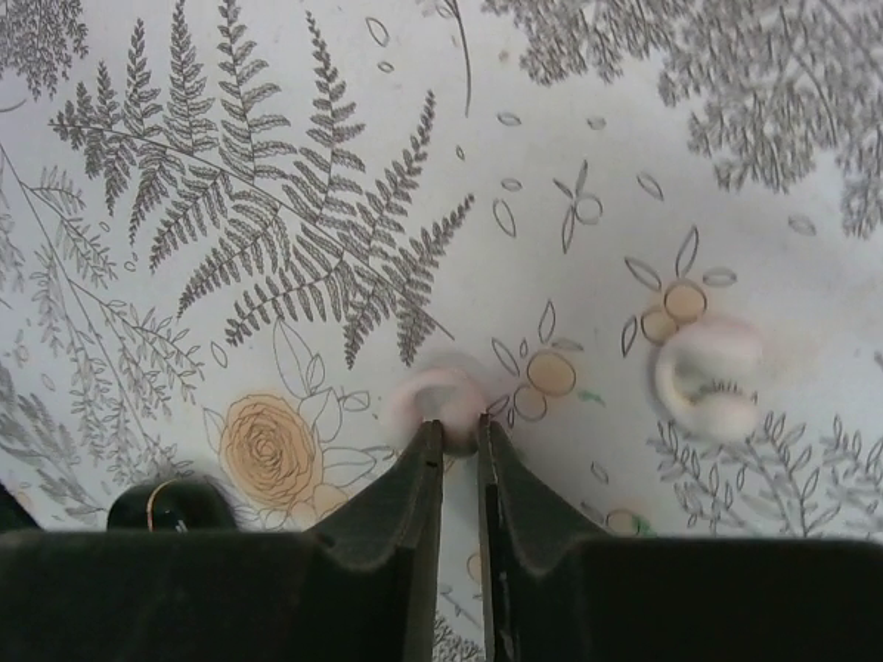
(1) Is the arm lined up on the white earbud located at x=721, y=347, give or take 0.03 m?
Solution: No
